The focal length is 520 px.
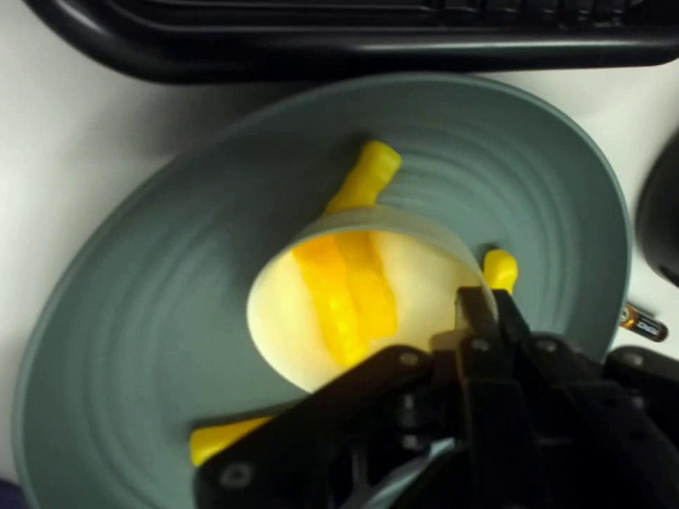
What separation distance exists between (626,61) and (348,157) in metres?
0.105

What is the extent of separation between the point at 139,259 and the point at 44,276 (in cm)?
3.5

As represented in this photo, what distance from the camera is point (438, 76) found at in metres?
0.153

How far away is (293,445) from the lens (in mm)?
94

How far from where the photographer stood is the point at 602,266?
232mm

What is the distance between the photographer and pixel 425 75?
0.152m

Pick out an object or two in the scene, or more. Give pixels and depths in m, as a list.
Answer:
- gray plate (128, 338): 0.186 m
- white bowl (418, 283): 0.183 m

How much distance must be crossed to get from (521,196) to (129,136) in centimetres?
15.3

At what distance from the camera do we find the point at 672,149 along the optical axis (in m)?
0.248

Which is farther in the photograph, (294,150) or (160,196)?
(294,150)

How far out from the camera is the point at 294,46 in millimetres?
140

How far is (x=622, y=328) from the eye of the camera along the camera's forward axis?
301 mm

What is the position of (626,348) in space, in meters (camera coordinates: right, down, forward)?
(0.068, 0.022, 0.118)

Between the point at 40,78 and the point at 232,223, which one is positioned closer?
the point at 40,78

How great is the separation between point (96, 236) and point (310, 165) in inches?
2.80

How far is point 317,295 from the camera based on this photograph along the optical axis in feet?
0.603

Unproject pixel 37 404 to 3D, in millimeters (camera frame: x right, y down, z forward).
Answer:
(-90, 45, 164)

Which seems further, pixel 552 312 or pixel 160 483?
pixel 552 312
